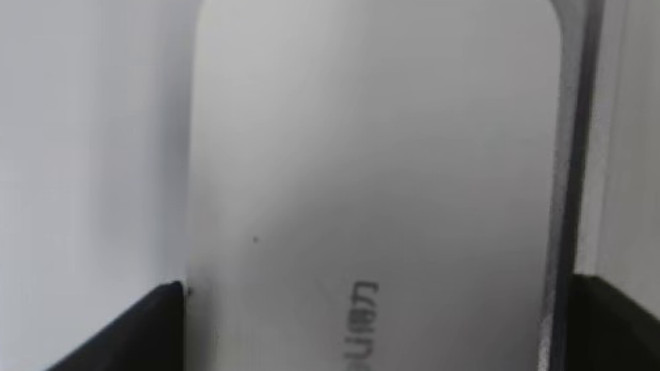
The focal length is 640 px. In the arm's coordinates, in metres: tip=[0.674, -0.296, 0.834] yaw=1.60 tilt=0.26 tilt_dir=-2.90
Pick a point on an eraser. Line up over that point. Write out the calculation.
Eraser: at (373, 227)
Spot straight below the gripper: (375, 323)
Offset right in the image: about 0.000 m
Offset up in the image: about 0.021 m
Image right, in the arm's axes = (cos(yaw), sin(yaw)) = (cos(1.60), sin(1.60)) = (-0.029, 1.000)
Image up, in the arm's axes = (-sin(yaw), cos(yaw)) = (-1.000, -0.029)
Move = offset right * image right + offset up * image up = 0.000 * (-0.029, 1.000) + 0.021 * (-1.000, -0.029) = (-0.021, -0.001) m
Goal = tip + move = (0.674, -0.296) + (-0.021, -0.001) = (0.653, -0.297) m
Distance to move = sqrt((-0.021)^2 + (-0.001)^2) = 0.021 m
Lined up before the move (within 0.02 m)? 0.021 >= 0.02, so no
